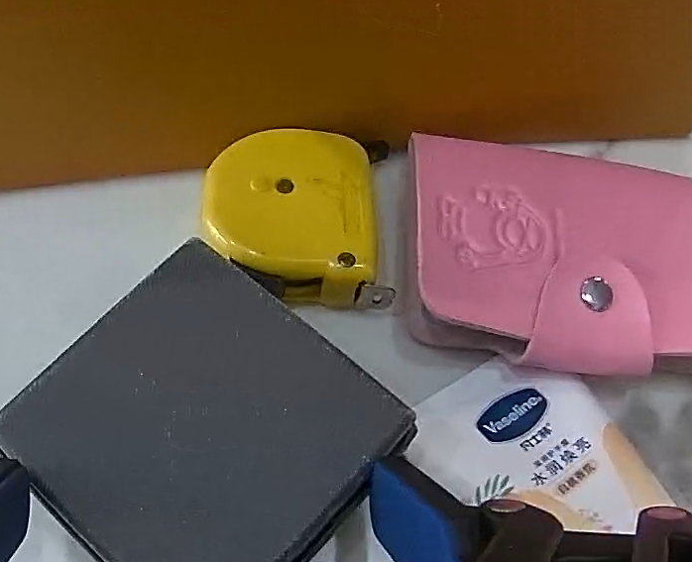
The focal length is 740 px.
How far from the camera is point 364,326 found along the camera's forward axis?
214mm

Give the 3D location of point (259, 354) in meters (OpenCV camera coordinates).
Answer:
(-0.019, 0.016, 0.161)

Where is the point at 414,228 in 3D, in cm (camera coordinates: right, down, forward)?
(2.0, -1.5, 20.8)

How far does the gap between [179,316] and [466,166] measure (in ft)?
0.333

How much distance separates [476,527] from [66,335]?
0.138m

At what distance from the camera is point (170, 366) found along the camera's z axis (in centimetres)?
15.8

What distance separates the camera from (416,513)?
0.396 feet

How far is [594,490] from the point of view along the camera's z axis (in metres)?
0.177

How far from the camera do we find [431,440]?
19.4 centimetres

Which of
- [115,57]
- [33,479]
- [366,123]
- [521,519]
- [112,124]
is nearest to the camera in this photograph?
[521,519]

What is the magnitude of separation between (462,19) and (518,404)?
0.350 ft

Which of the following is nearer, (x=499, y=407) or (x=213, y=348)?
(x=213, y=348)

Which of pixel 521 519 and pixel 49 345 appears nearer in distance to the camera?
pixel 521 519

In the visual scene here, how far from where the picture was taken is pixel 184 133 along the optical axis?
21.6cm

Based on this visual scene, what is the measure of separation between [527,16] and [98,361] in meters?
0.150

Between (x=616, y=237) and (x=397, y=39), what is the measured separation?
0.284 feet

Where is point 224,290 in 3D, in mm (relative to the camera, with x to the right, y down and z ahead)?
(-28, 2, 171)

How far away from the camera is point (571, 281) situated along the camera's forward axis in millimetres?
202

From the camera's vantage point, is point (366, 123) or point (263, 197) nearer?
point (263, 197)

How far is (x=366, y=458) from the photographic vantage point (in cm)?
15.1

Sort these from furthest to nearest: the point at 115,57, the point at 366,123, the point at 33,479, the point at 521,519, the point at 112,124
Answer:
the point at 366,123
the point at 112,124
the point at 115,57
the point at 33,479
the point at 521,519

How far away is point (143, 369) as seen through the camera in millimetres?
158

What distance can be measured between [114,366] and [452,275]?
0.092m
